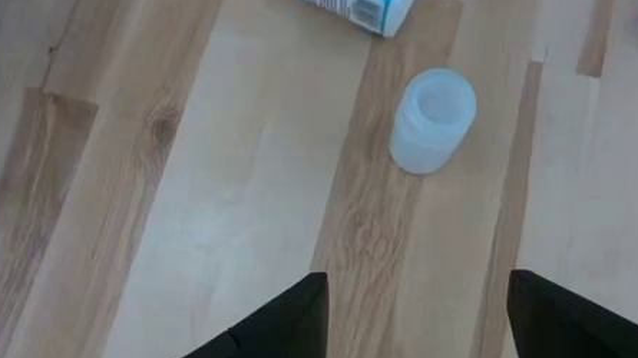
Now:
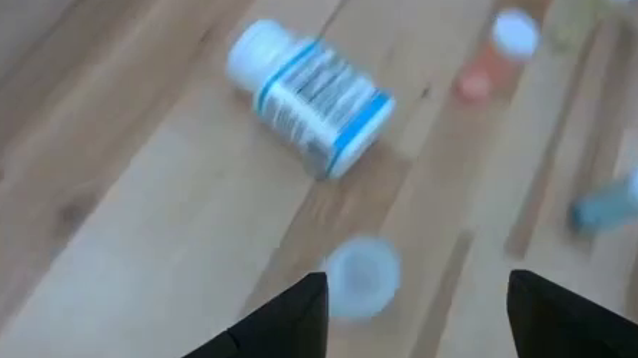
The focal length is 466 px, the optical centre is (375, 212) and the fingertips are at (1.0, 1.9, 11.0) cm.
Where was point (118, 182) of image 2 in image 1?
[193, 90]
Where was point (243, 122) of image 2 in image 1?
[287, 6]
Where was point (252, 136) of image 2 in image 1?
[299, 18]
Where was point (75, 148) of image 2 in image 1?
[147, 69]
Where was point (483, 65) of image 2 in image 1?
out of view
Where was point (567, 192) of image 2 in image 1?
out of view
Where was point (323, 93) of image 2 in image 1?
out of view
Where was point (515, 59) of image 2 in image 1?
out of view
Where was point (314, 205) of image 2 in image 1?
[376, 67]
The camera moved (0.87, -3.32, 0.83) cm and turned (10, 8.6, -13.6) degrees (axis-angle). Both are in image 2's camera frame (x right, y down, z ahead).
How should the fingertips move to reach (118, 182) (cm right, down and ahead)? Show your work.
Match in image 1: (193, 90)
Lens distortion: small
With the camera's turn undone = (193, 90) rotated by (-10, -8.6, 13.6) degrees = (143, 120)
Parallax in y = 120 - 182 = -62 px
Pixels from centre = 120 - 212 = -92 px
Depth = (focal length * move down - pixels from centre * move ahead) / parallax = (466 * (-3.32) - (-92) * 0.83) / (-62) = (-1547.12 - (-76.36)) / (-62) = -1470.76 / (-62) = 23.7 cm
Right of the camera = (x - centre x) * depth / focal length = (118 - 375) * 23.7 / 466 = -13.1 cm
Down from the camera = (y - centre y) * depth / focal length = (182 - 212) * 23.7 / 466 = -1.5 cm
From the fingertips = (right, down, depth) - fingertips = (-13.1, -1.5, 23.7) - (1.0, 1.9, 11.0) = (-14.1, -3.4, 12.7) cm
Between the fingers? no
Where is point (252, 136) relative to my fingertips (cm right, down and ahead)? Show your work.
Match in image 1: (299, 18)
Lens distortion: small
With the camera's turn undone = (299, 18) rotated by (-10, -8.6, 13.6) degrees = (270, 83)
Parallax in y = 83 - 136 = -53 px
Pixels from centre = 83 - 212 = -129 px
Depth = (focal length * move down - pixels from centre * move ahead) / parallax = (466 * (-3.32) - (-129) * 0.83) / (-53) = (-1547.12 - (-107.07)) / (-53) = -1440.05 / (-53) = 27.2 cm
Right of the camera = (x - centre x) * depth / focal length = (252 - 375) * 27.2 / 466 = -7.2 cm
Down from the camera = (y - centre y) * depth / focal length = (136 - 212) * 27.2 / 466 = -4.4 cm
From the fingertips = (right, down, depth) - fingertips = (-7.2, -4.4, 27.2) - (1.0, 1.9, 11.0) = (-8.2, -6.3, 16.2) cm
Between the fingers? no
